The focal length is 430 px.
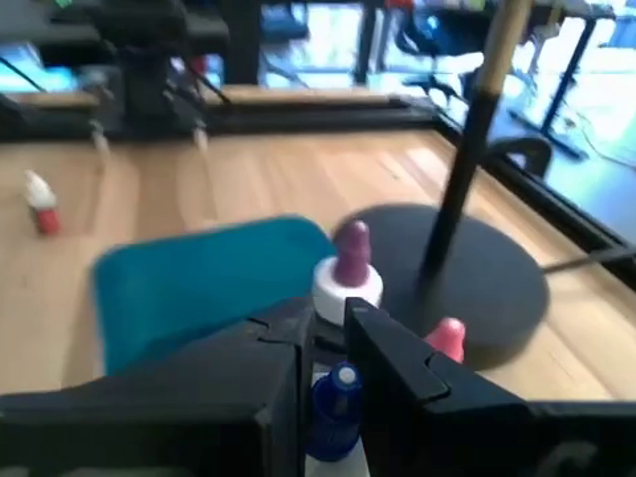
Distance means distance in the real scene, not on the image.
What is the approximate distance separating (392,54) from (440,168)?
3.028 meters

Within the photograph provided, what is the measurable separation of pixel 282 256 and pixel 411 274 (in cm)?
9.0

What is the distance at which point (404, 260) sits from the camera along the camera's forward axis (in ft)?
0.993

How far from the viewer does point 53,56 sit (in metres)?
0.605

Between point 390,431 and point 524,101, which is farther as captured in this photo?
point 524,101

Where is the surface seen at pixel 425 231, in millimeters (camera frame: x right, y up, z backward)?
(81, 6, -331)

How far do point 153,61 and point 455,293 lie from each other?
38.1cm

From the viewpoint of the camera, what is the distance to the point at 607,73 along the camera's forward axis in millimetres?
4164

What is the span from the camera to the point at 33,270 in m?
0.294

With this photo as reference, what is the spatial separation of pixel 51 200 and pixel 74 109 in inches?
9.19

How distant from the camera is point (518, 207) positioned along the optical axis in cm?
43.1

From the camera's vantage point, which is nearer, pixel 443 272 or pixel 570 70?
pixel 443 272

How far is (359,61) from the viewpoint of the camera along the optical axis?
88.03 inches

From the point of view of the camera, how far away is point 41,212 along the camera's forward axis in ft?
1.029

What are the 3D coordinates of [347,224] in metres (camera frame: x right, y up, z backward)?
(0.022, 0.011, -0.333)

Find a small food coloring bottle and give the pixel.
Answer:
[349, 270]

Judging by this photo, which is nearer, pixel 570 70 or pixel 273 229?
pixel 273 229

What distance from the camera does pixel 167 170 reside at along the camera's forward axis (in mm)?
423
